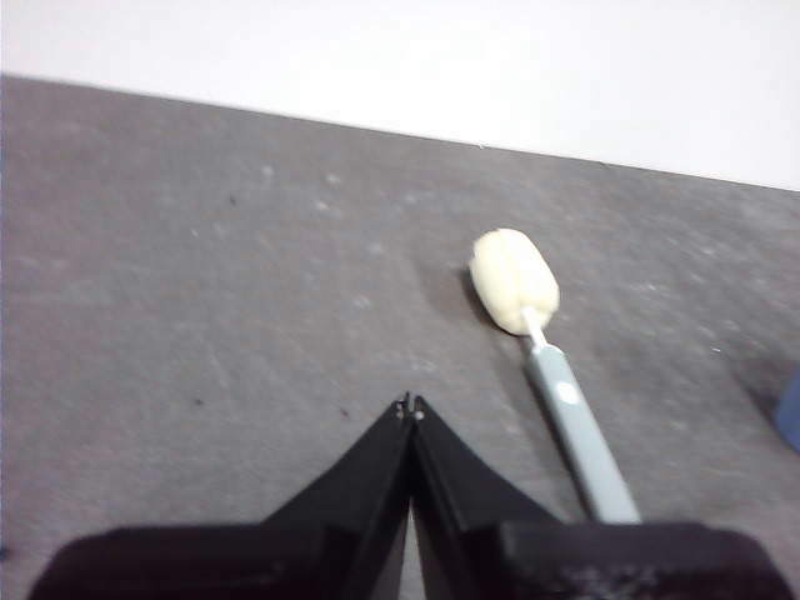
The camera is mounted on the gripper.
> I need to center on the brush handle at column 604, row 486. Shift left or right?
Right.
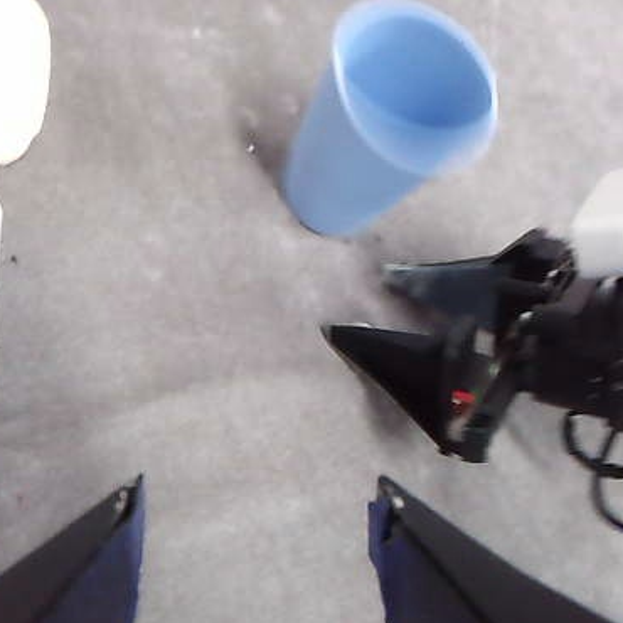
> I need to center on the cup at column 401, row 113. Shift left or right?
Right.
